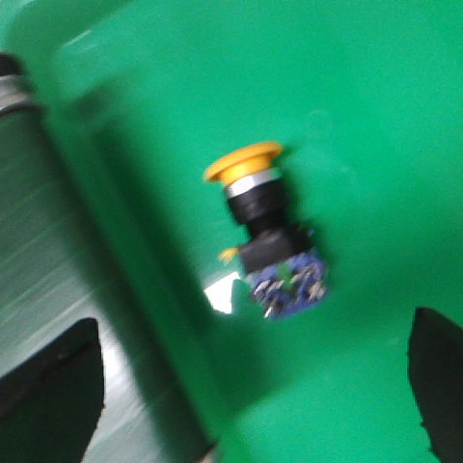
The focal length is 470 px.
Q1. Figure out the three-component gripper-frame offset to the green tray at [415, 113]. Answer in a sentence.
A1. Go 3.1 inches right, 1.4 inches up and 5.8 inches forward.

